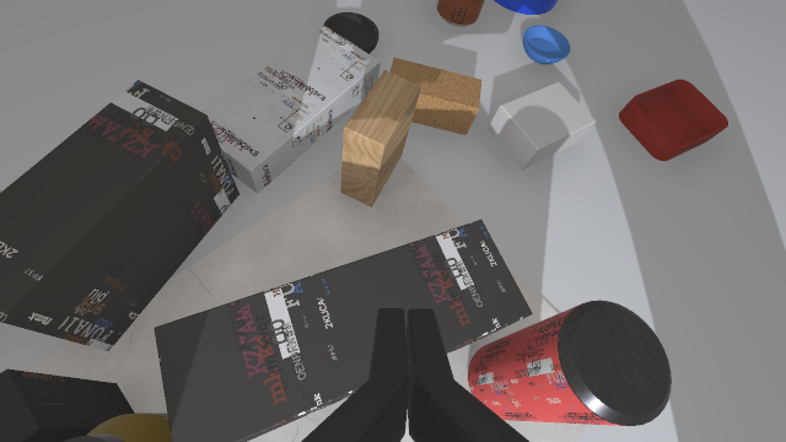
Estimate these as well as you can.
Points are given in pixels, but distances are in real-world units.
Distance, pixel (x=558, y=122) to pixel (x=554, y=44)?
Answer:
0.163 meters
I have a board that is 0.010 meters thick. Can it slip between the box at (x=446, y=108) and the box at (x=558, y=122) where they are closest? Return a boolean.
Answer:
True
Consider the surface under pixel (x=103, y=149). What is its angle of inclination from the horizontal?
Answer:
0 deg
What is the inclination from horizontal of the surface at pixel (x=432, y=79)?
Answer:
0 deg
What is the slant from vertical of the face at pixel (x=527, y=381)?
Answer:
0 deg
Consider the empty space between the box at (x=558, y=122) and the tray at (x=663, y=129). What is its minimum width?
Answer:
0.073 meters
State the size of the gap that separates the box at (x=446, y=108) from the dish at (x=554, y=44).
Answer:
0.111 meters
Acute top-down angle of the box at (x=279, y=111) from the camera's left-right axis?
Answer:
54 deg
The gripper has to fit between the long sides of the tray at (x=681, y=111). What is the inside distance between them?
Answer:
0.070 meters
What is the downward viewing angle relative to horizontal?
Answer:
62 deg
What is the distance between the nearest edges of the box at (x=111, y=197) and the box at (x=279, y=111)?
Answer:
0.010 meters
